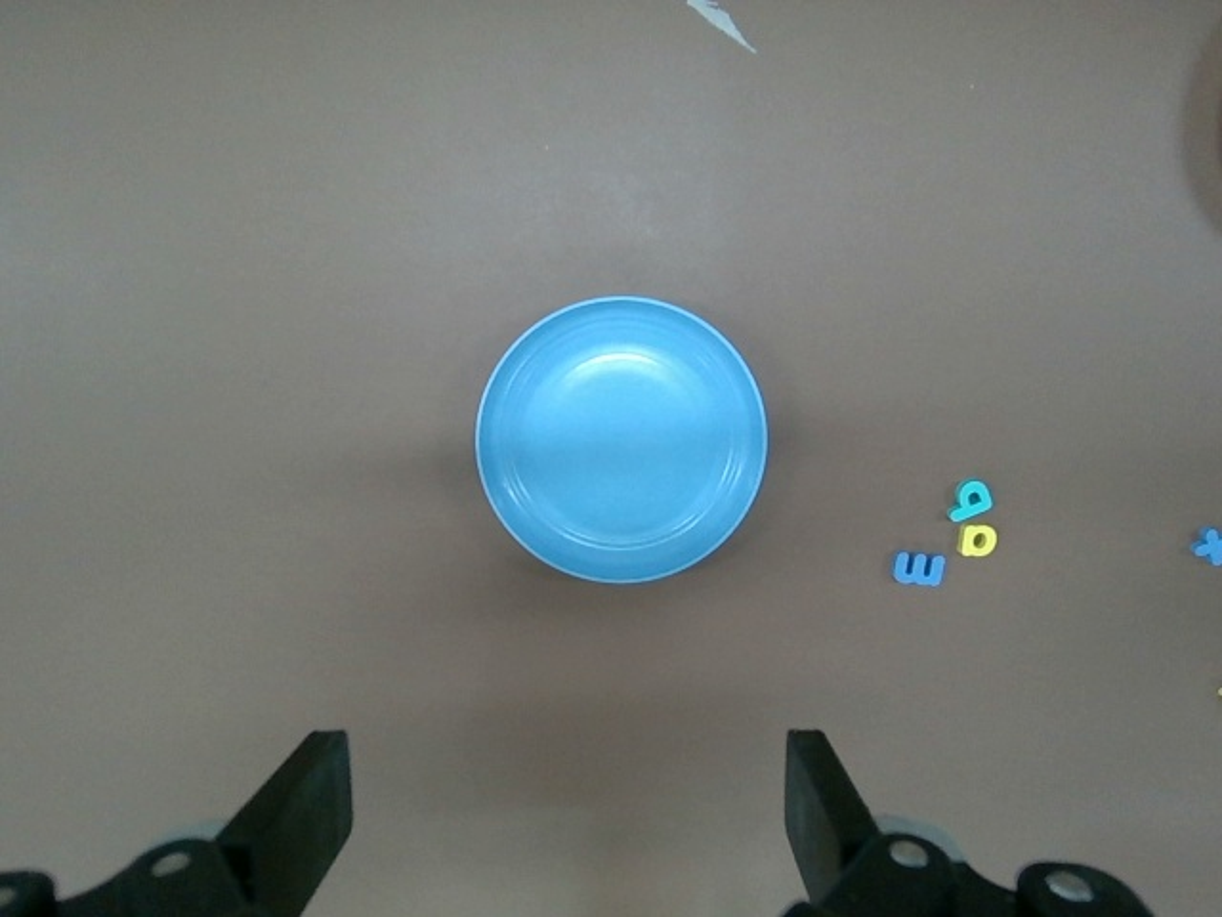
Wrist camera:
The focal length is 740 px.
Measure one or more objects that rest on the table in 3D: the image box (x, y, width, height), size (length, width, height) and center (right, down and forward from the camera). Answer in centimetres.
- blue plate: [475, 296, 293, 287]; [19.2, 19.1, 2.2]; [0.7, -1.2, 51.5] cm

